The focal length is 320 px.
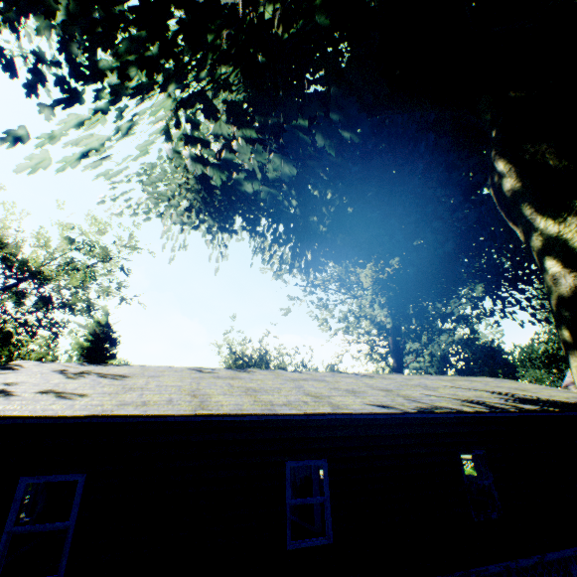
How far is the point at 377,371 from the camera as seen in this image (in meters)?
67.7

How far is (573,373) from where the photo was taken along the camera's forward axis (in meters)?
3.77

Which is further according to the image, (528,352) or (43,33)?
(528,352)

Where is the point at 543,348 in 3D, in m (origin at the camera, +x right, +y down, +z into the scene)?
(47.89, 11.16, 58.32)

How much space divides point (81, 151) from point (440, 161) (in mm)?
9400

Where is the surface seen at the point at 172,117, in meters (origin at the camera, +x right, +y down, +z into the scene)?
(-2.60, -3.84, 7.17)

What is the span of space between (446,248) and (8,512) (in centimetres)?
1010

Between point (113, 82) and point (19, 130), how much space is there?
1.47m

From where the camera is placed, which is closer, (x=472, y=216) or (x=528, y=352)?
(x=472, y=216)

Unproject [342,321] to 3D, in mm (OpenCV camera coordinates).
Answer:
(6090, 3676, 35552)

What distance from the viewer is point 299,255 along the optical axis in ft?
39.3

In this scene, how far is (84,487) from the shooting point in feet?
20.1

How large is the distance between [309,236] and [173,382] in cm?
548

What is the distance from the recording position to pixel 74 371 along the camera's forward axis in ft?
31.5

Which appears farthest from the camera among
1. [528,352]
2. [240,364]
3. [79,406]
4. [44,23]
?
[528,352]

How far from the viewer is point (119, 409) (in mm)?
5927

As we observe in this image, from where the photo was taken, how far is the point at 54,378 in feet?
27.4

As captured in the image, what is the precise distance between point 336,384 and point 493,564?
5718 mm

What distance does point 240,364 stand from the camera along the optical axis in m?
53.5

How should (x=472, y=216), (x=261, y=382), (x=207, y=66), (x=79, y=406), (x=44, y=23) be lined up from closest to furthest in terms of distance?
(x=44, y=23)
(x=207, y=66)
(x=79, y=406)
(x=472, y=216)
(x=261, y=382)

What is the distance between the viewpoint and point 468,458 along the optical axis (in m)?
69.9

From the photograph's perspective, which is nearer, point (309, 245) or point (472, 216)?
point (472, 216)

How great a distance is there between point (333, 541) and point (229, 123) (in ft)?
38.8
